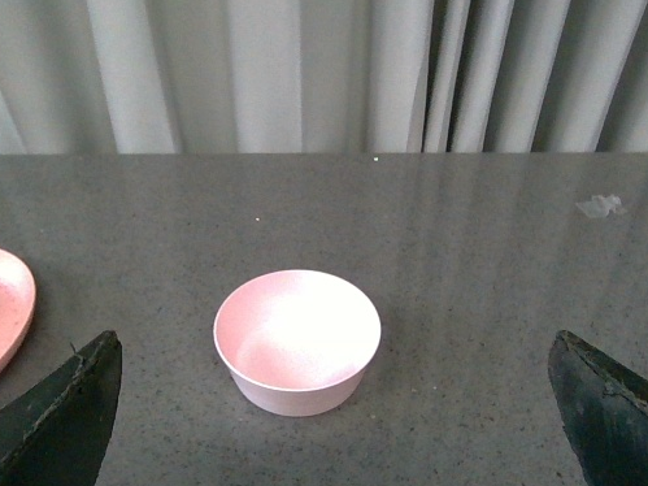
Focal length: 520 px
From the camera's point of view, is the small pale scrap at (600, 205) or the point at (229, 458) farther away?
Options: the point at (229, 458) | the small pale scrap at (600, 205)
the small pale scrap at (600, 205)
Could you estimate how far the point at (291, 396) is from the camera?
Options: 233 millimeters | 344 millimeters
344 millimeters
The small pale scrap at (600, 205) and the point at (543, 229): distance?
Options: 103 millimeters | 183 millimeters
103 millimeters
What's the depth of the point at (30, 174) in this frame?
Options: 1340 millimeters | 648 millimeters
648 millimeters
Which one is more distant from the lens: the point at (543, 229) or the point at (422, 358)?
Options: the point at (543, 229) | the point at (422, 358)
the point at (543, 229)
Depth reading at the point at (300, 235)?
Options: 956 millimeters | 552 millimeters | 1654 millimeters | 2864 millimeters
552 millimeters
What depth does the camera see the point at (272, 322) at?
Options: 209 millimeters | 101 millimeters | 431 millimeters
431 millimeters
